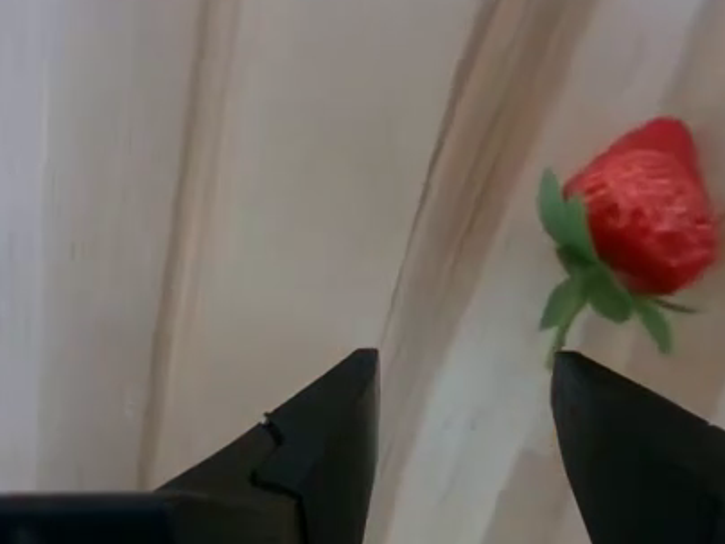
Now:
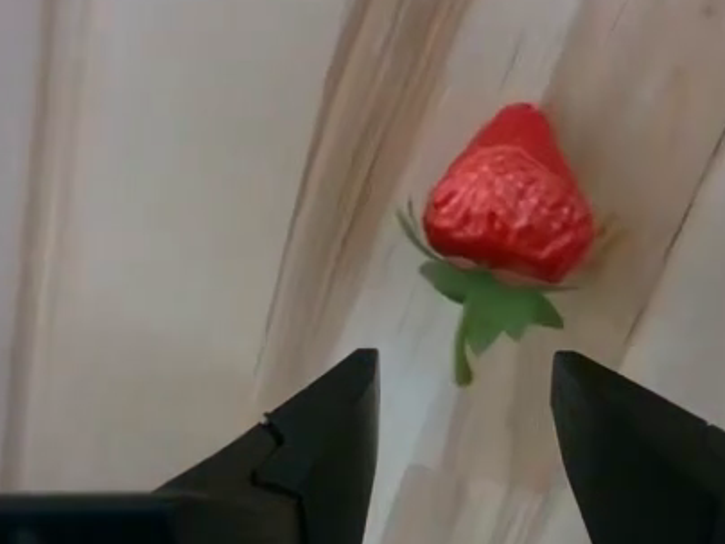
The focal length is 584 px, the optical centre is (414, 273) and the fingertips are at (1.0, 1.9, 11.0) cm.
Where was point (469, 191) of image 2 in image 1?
[618, 186]
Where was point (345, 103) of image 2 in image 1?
[473, 97]
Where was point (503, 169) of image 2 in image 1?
[653, 174]
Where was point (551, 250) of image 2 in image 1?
[684, 260]
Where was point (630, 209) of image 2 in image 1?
out of view
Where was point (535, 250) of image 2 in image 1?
[670, 256]
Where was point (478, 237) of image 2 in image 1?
[619, 230]
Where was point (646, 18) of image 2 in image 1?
out of view
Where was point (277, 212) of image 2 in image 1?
[403, 203]
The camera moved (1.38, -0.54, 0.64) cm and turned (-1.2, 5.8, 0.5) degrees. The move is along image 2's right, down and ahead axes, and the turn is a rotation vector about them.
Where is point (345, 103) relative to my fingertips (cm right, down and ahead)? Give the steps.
Same point in image 1: (473, 97)
Lens distortion: small
Corrected for the turn = (473, 97) rotated by (1.2, -5.8, -0.5) degrees = (412, 84)
Parallax in x = 412 - 345 = 67 px
Pixels from centre = 412 - 414 = -2 px
Depth = (focal length * move right - pixels from centre * move ahead) / parallax = (584 * 1.38 - (-2) * 0.64) / 67 = (805.92 - (-1.28)) / 67 = 807.2 / 67 = 12.0 cm
Right of the camera = (x - centre x) * depth / focal length = (345 - 414) * 12.0 / 584 = -1.4 cm
Down from the camera = (y - centre y) * depth / focal length = (103 - 273) * 12.0 / 584 = -3.5 cm
Offset = (right, down, depth) - fingertips = (-1.4, -3.5, 12.0) - (1.0, 1.9, 11.0) = (-2.4, -5.4, 1.0) cm
Would the fingertips close on that exact spot? no
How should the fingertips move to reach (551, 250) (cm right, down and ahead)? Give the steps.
Same point in image 1: (684, 260)
Lens distortion: small
Corrected for the turn = (684, 260) rotated by (1.2, -5.8, -0.5) degrees = (615, 246)
Parallax in x = 615 - 551 = 64 px
Pixels from centre = 615 - 414 = 201 px
Depth = (focal length * move right - pixels from centre * move ahead) / parallax = (584 * 1.38 - 201 * 0.64) / 64 = (805.92 - 128.64) / 64 = 677.28 / 64 = 10.6 cm
Right of the camera = (x - centre x) * depth / focal length = (551 - 414) * 10.6 / 584 = 2.5 cm
Down from the camera = (y - centre y) * depth / focal length = (250 - 273) * 10.6 / 584 = -0.4 cm
Offset = (right, down, depth) - fingertips = (2.5, -0.4, 10.6) - (1.0, 1.9, 11.0) = (1.5, -2.3, -0.4) cm
Would the fingertips close on that exact spot? no
